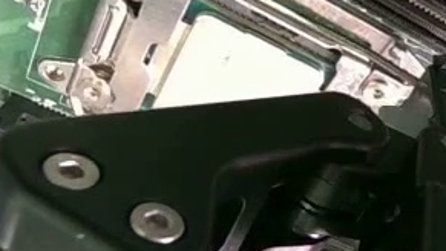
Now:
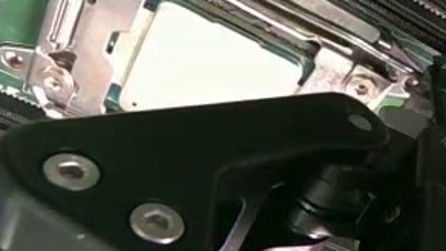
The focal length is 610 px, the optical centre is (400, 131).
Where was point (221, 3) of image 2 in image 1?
[251, 16]
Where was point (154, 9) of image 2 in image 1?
[191, 23]
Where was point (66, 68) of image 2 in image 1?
[105, 79]
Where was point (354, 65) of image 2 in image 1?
[371, 70]
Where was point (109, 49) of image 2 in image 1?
[146, 61]
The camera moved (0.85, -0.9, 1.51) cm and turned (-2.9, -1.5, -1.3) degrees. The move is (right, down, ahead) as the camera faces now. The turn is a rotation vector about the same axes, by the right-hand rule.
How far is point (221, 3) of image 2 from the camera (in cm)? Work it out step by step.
Same point in image 1: (251, 16)
Lens distortion: small
With the camera's turn undone = (251, 16) rotated by (2.9, 1.5, 1.3) degrees = (269, -19)
Shift in x = 269 - 221 = 48 px
Pixels from centre = 269 - 400 = -131 px
Depth = (focal length · move right - pixels from centre · move ahead) / shift = (610 · 0.85 - (-131) · 1.51) / 48 = (518.5 - (-197.81)) / 48 = 716.31 / 48 = 14.9 cm
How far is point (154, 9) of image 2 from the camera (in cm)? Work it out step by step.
Same point in image 1: (191, 23)
Lens distortion: small
With the camera's turn undone = (191, 23) rotated by (2.9, 1.5, 1.3) degrees = (209, -13)
Shift in x = 209 - 154 = 55 px
Pixels from centre = 209 - 400 = -191 px
Depth = (focal length · move right - pixels from centre · move ahead) / shift = (610 · 0.85 - (-191) · 1.51) / 55 = (518.5 - (-288.41)) / 55 = 806.91 / 55 = 14.7 cm
